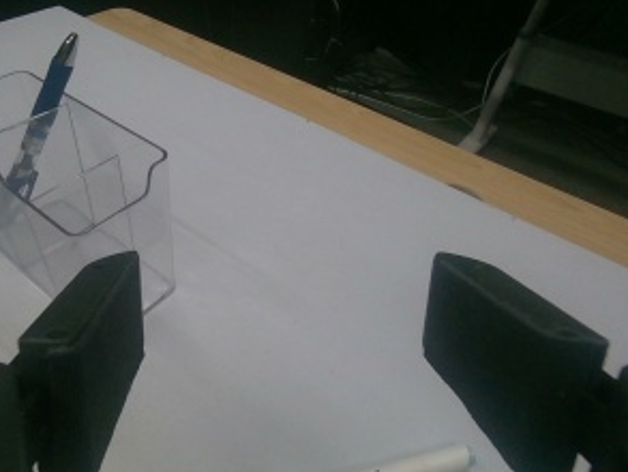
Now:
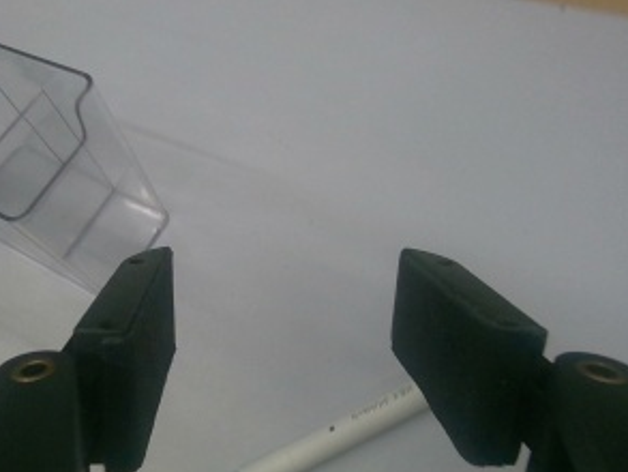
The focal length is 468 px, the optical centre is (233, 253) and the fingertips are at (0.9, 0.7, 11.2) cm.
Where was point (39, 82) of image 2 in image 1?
[118, 148]
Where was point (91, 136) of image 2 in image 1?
[147, 197]
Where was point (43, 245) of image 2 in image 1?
[57, 280]
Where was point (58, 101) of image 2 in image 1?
[127, 167]
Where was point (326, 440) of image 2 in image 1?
out of view
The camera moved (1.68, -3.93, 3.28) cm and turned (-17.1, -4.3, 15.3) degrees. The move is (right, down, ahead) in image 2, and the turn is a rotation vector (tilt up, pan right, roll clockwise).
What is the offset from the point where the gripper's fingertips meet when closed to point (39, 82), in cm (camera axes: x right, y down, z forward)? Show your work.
In image 1: (118, 148)
Lens distortion: small
Without the rotation = (118, 148) rotated by (17.1, 4.3, -15.3) degrees = (99, 26)
Shift in x = 99 - 39 = 60 px
Pixels from centre = 99 - 233 = -134 px
Depth = (focal length × move right - pixels from centre × move ahead) / shift = (468 × 1.68 - (-134) × 3.28) / 60 = (786.24 - (-439.52)) / 60 = 1225.76 / 60 = 20.4 cm
Right of the camera = (x - centre x) × depth / focal length = (39 - 233) × 20.4 / 468 = -8.5 cm
Down from the camera = (y - centre y) × depth / focal length = (82 - 253) × 20.4 / 468 = -7.5 cm
From the fingertips = (right, down, depth) - fingertips = (-8.5, -7.5, 20.4) - (0.9, 0.7, 11.2) = (-9.4, -8.2, 9.2) cm
Between the fingers? no
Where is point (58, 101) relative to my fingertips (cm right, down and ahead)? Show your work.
In image 1: (127, 167)
Lens distortion: small
Without the rotation = (127, 167) rotated by (17.1, 4.3, -15.3) degrees = (115, 45)
Shift in x = 115 - 58 = 57 px
Pixels from centre = 115 - 233 = -118 px
Depth = (focal length × move right - pixels from centre × move ahead) / shift = (468 × 1.68 - (-118) × 3.28) / 57 = (786.24 - (-387.04)) / 57 = 1173.28 / 57 = 20.6 cm
Right of the camera = (x - centre x) × depth / focal length = (58 - 233) × 20.6 / 468 = -7.7 cm
Down from the camera = (y - centre y) × depth / focal length = (101 - 253) × 20.6 / 468 = -6.7 cm
From the fingertips = (right, down, depth) - fingertips = (-7.7, -6.7, 20.6) - (0.9, 0.7, 11.2) = (-8.6, -7.4, 9.4) cm
Between the fingers? no
